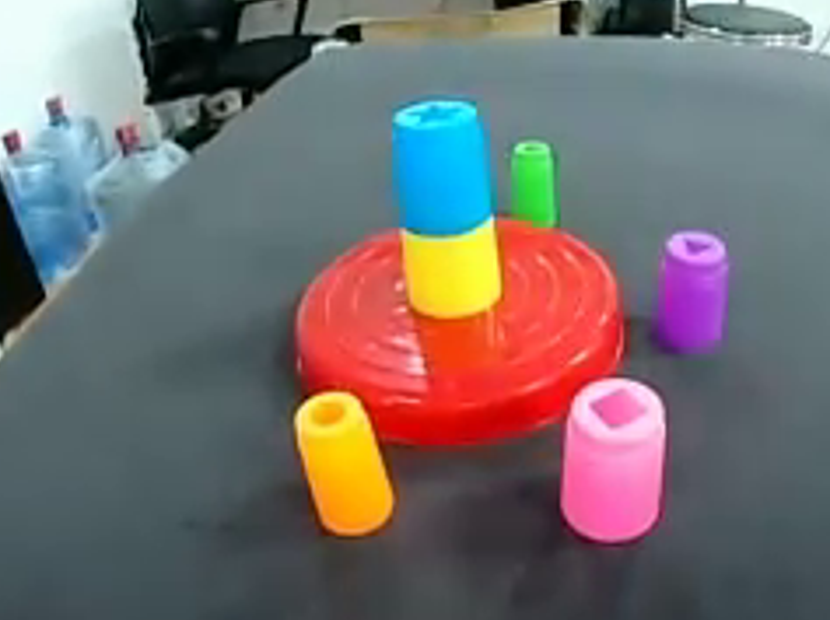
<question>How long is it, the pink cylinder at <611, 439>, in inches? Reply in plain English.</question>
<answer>Somewhere around 2.5 inches.</answer>
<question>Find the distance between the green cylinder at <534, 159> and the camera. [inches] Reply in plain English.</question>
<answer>17.2 inches, roughly.</answer>
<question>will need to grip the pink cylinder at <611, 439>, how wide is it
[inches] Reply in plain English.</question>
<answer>1.4 inches, roughly.</answer>
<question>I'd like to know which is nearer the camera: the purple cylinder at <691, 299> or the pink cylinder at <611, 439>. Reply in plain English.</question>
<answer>I'd say the pink cylinder.</answer>
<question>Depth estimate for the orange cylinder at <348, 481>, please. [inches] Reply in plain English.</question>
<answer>Close to 11.0 inches.</answer>
